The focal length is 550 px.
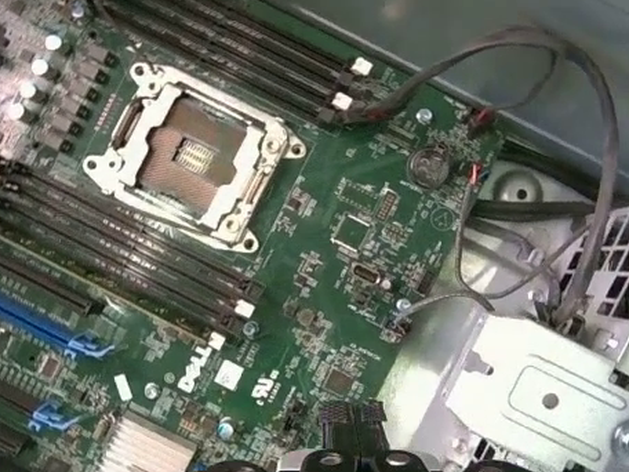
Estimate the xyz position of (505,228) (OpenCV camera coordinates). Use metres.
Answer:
(0.108, -0.004, 0.304)

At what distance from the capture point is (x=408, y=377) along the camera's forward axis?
0.287 meters

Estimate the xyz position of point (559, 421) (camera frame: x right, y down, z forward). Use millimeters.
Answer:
(95, 72, 204)

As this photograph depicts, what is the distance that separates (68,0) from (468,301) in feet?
0.883

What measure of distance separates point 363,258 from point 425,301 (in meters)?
0.039

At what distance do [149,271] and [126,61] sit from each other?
0.371ft

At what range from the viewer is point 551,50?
199 millimetres

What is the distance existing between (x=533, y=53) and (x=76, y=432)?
0.943 feet

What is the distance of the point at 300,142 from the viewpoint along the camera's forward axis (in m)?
0.290

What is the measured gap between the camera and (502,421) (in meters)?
0.204

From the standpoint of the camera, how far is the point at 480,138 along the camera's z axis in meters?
0.291

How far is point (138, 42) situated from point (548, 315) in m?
0.247

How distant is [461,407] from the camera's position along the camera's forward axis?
206mm

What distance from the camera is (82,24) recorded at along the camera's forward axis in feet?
0.974

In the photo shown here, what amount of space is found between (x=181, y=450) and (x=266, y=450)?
0.044 meters

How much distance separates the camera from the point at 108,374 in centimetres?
28.9

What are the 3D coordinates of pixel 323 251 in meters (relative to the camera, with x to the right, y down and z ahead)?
(0.005, 0.009, 0.289)

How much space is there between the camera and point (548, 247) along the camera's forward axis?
30.4 centimetres
